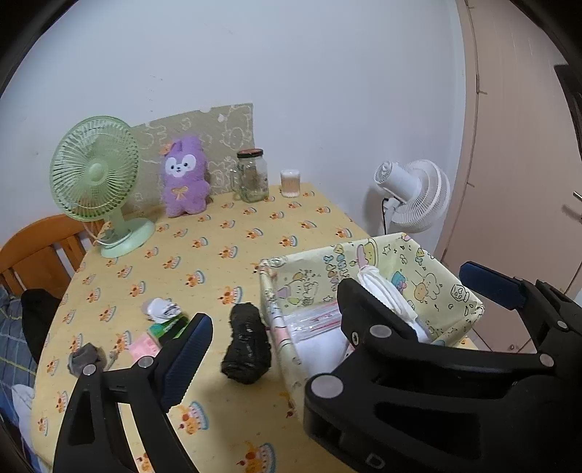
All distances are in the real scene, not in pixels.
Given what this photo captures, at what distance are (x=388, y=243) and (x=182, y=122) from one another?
2.036 feet

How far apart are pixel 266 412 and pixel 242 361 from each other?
2.41 inches

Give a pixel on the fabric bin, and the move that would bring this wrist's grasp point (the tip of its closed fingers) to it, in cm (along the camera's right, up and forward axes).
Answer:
(469, 298), offset (18.4, -1.1, 4.6)

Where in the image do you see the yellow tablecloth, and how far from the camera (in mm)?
(204,262), 391 mm

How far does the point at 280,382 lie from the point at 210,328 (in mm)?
152

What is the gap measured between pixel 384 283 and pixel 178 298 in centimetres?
29.8

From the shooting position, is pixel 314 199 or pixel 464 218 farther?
pixel 464 218

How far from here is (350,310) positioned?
0.273 feet

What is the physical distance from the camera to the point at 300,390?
0.126m

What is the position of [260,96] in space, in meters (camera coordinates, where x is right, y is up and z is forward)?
(-0.097, 0.471, 0.540)

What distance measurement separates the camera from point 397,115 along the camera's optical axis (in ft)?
2.284

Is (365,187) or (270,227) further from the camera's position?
(365,187)

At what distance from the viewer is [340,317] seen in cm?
26.7

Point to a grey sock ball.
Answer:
[84, 358]

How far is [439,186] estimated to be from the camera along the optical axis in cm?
59.5

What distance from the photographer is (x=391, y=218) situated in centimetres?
76.3

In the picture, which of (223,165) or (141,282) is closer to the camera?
(141,282)

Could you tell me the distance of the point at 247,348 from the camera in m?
0.219

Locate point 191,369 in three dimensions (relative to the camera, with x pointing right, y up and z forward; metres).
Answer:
(-0.044, -0.050, 0.081)

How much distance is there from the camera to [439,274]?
0.216m

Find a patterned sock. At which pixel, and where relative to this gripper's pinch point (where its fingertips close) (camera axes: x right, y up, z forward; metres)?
[164, 320], offset (-0.163, -0.049, 0.110)
